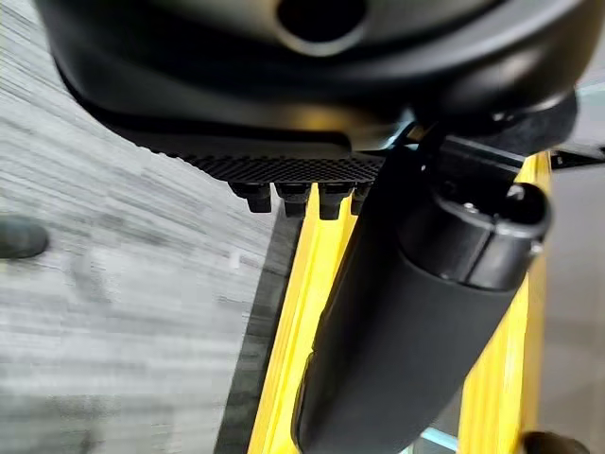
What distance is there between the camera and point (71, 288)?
0.504 metres

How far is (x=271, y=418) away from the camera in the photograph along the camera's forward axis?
1.917ft

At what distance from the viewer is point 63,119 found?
494 millimetres

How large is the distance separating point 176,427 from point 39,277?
412mm

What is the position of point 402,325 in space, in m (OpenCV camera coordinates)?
(0.022, 0.023, 0.073)

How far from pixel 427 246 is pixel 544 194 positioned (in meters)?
0.030

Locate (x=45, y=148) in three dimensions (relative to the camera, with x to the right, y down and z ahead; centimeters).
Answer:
(-45.5, -15.1, 47.8)

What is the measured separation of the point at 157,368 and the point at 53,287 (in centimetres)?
25.1

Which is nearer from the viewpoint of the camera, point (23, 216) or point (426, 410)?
point (426, 410)

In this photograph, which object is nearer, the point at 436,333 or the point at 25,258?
the point at 436,333

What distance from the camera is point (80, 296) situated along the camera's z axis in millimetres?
514

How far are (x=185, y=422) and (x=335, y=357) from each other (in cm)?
74.0

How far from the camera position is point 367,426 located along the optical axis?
0.092 m

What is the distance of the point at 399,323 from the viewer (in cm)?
7.3

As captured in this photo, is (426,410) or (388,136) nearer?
(388,136)

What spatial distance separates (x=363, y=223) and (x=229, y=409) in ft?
2.675

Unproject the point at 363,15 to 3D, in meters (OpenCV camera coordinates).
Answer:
(0.007, -0.032, 0.042)

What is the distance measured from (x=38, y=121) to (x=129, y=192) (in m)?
0.170

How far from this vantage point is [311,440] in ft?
0.325

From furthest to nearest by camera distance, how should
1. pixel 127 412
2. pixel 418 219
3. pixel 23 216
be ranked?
pixel 127 412 > pixel 23 216 > pixel 418 219

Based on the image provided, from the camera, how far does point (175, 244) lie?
628 mm

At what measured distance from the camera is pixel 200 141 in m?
0.067

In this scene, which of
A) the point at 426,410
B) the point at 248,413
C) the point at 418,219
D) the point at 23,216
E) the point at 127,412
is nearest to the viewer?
the point at 418,219
